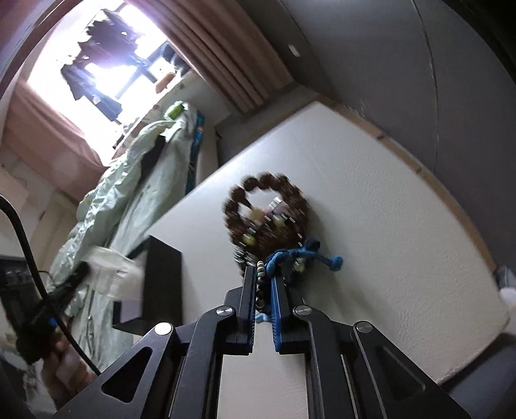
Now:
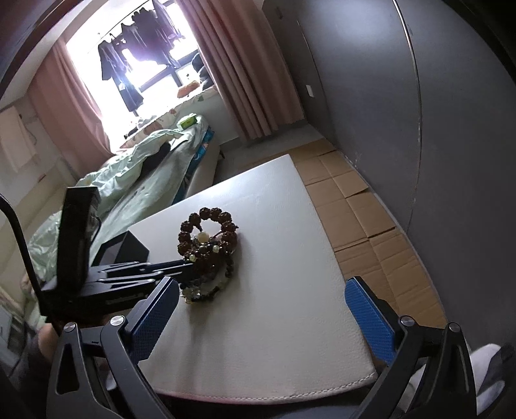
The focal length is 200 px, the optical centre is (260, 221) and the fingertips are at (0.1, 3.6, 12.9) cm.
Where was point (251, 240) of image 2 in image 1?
[324, 200]
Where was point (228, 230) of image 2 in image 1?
[292, 194]
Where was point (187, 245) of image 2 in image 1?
[240, 228]
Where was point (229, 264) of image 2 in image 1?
[303, 236]
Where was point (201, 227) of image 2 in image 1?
[249, 203]
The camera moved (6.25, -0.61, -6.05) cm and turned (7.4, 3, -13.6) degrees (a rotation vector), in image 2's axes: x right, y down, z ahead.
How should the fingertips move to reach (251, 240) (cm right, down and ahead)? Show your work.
In image 1: (324, 200)
Lens distortion: small
With the camera's turn undone = (324, 200) rotated by (-7.4, -3, 13.6) degrees = (313, 240)
Parallax in x = 313 - 251 = 62 px
Pixels from centre = 313 - 260 = 53 px
Depth = (focal length * move right - pixels from centre * move ahead) / parallax = (200 * 6.25 - 53 * (-6.05)) / 62 = (1250 - (-320.65)) / 62 = 1570.65 / 62 = 25.3 cm
Right of the camera = (x - centre x) * depth / focal length = (251 - 260) * 25.3 / 200 = -1.1 cm
Down from the camera = (y - centre y) * depth / focal length = (240 - 221) * 25.3 / 200 = 2.4 cm
From the fingertips = (right, down, depth) - fingertips = (-1.1, 2.4, 25.3) - (0.1, 3.6, 12.9) = (-1.2, -1.2, 12.4) cm
Is that point where the fingertips would close? no
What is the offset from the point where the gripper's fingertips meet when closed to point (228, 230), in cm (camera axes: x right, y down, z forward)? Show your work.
In image 1: (292, 194)
Lens distortion: small
With the camera's turn undone = (292, 194) rotated by (-7.4, -3, 13.6) degrees = (284, 227)
Parallax in x = 284 - 228 = 56 px
Pixels from centre = 284 - 260 = 24 px
Depth = (focal length * move right - pixels from centre * move ahead) / parallax = (200 * 6.25 - 24 * (-6.05)) / 56 = (1250 - (-145.2)) / 56 = 1395.2 / 56 = 24.9 cm
Right of the camera = (x - centre x) * depth / focal length = (228 - 260) * 24.9 / 200 = -4.0 cm
Down from the camera = (y - centre y) * depth / focal length = (230 - 221) * 24.9 / 200 = 1.1 cm
From the fingertips = (right, down, depth) - fingertips = (-4.0, 1.1, 24.9) - (0.1, 3.6, 12.9) = (-4.1, -2.5, 12.0) cm
Is that point where the fingertips would close? no
